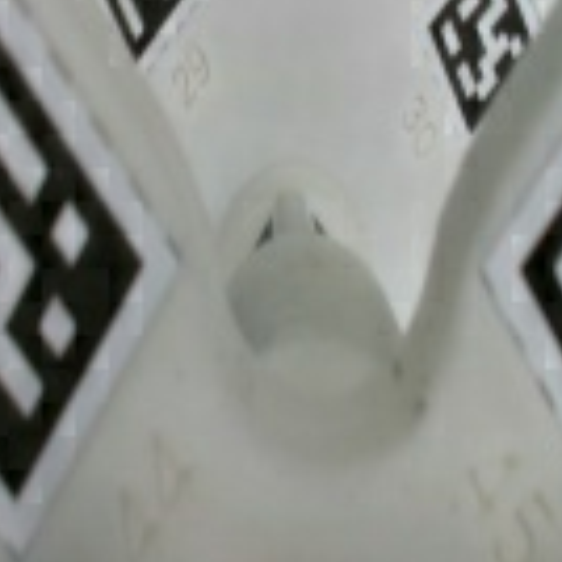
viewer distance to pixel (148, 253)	62 mm
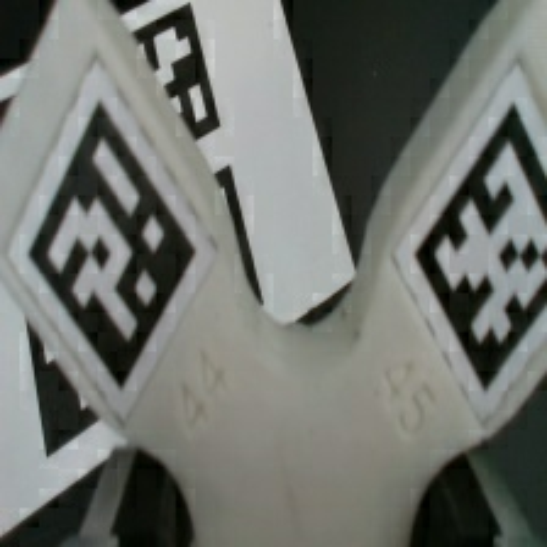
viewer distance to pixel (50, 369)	183 mm
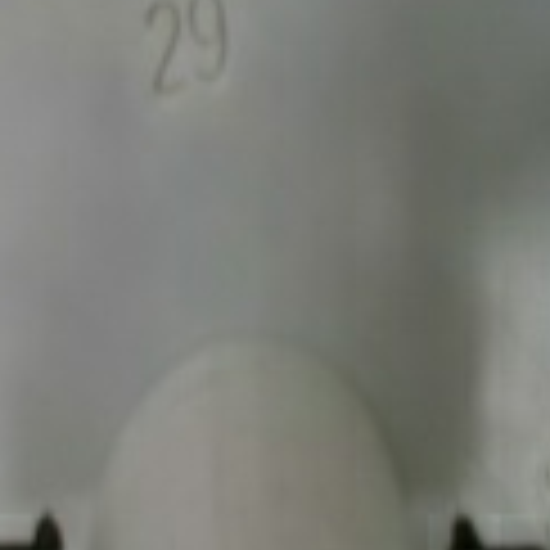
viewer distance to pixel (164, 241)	82 mm
